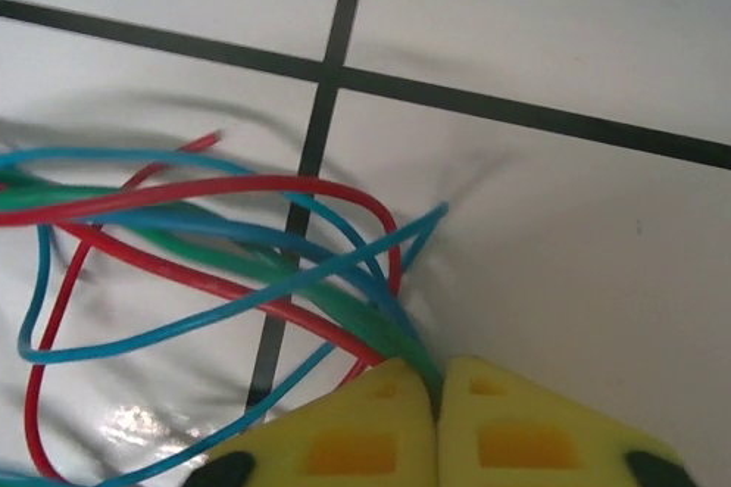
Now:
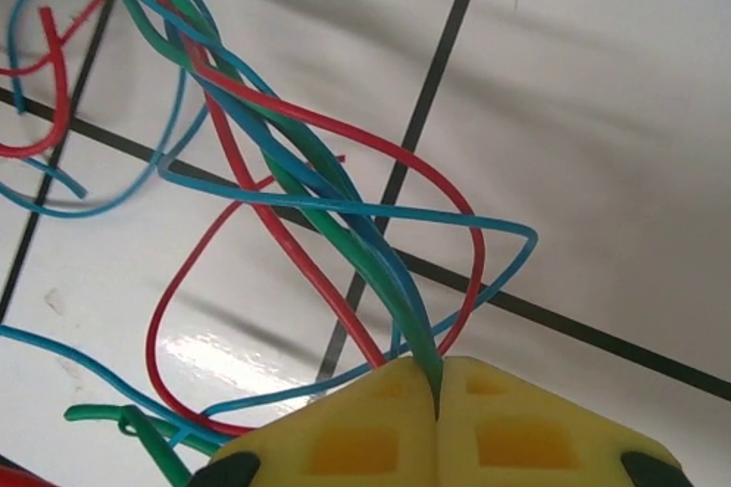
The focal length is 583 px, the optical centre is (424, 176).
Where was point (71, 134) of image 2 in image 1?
out of view
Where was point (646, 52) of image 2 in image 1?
[555, 317]
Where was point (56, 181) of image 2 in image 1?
out of view
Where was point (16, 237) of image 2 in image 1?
out of view
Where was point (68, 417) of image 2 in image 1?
out of view
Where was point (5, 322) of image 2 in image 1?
out of view
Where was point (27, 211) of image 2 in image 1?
out of view
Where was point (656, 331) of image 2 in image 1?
out of view
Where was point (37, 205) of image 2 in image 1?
out of view
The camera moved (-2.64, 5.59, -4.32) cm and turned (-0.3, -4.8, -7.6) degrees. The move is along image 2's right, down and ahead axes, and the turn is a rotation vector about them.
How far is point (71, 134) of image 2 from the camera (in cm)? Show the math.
Match in image 1: out of view, so can't triangulate
Depth by eye ≈ 16.9 cm
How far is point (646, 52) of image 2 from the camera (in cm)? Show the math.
Match in image 1: (555, 317)
Lens distortion: small
With the camera's turn undone = (555, 317) rotated by (0.3, 4.8, 7.6) degrees = (587, 336)
Disparity in y = 336 − 52 = 284 px
Pixels from centre = 336 − 176 = 160 px
Depth = (focal length × move down − pixels from centre × move ahead) / disparity = (583 × 5.59 − 160 × (-4.32)) / 284 = (3258.97 − (-691.2)) / 284 = 3950.17 / 284 = 13.9 cm
